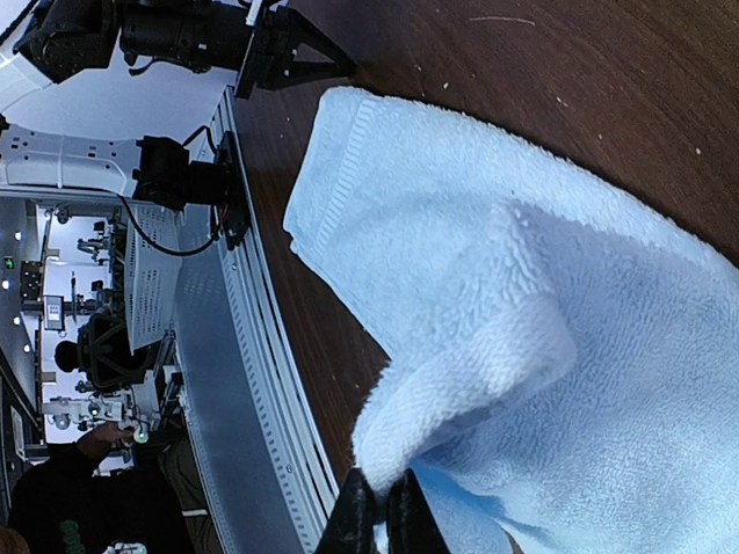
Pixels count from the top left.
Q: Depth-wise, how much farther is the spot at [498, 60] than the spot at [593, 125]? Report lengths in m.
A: 0.04
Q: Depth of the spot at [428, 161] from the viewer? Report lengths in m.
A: 0.25
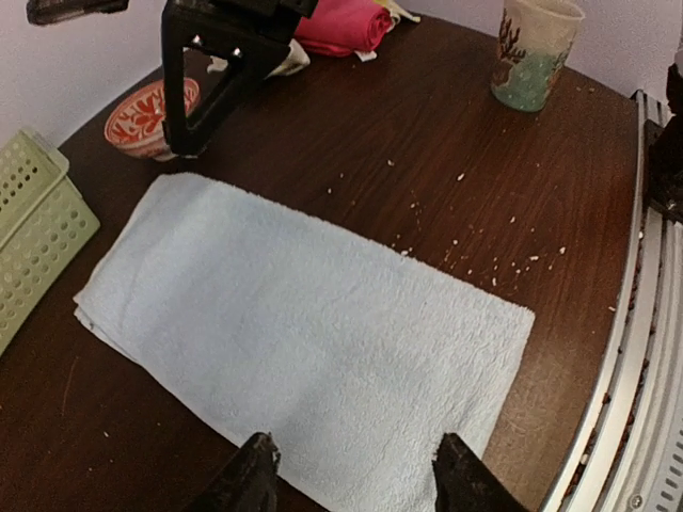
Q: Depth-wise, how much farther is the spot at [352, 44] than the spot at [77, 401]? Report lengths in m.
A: 0.19
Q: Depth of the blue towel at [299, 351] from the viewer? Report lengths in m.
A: 0.23
